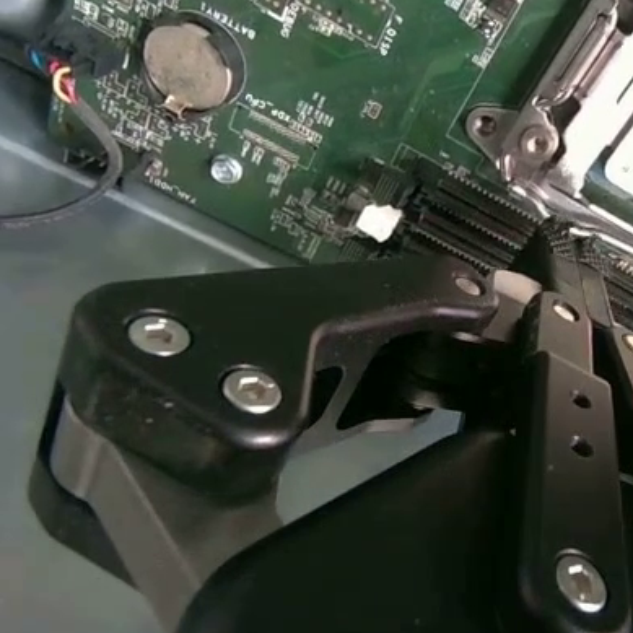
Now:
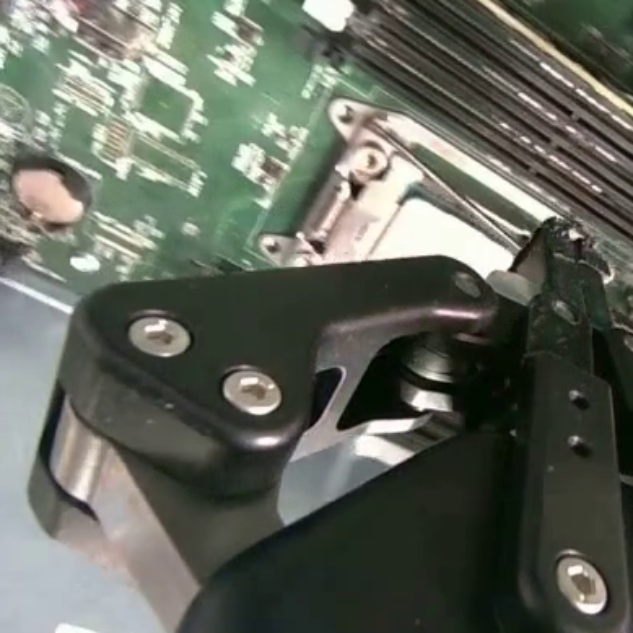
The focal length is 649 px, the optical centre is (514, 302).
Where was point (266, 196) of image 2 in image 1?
[484, 47]
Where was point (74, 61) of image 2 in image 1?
out of view
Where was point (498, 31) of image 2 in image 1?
out of view
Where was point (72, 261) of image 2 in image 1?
[209, 169]
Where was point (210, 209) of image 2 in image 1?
[404, 74]
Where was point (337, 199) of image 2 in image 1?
[602, 34]
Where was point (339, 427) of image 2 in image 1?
on the gripper
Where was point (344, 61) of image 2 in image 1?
out of view
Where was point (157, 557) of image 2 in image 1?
on the gripper
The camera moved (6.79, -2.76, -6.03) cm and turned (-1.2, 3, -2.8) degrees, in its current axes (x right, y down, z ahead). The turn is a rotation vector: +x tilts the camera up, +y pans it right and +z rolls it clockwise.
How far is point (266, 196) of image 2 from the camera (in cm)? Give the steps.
In image 1: (484, 47)
Lens distortion: small
Without the rotation = (484, 47) rotated by (1.2, -3, 2.8) degrees = (462, 28)
Disparity in x = 462 − 266 = 196 px
Pixels from centre = 462 − 514 = -52 px
Depth = (focal length × move right − pixels from centre × move ahead) / disparity = (649 × 6.79 − (-52) × (-6.03)) / 196 = (4406.71 − 313.56) / 196 = 4093.15 / 196 = 20.9 cm
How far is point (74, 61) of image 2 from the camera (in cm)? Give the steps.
In image 1: out of view, so can't triangulate
Depth ≈ 18.2 cm
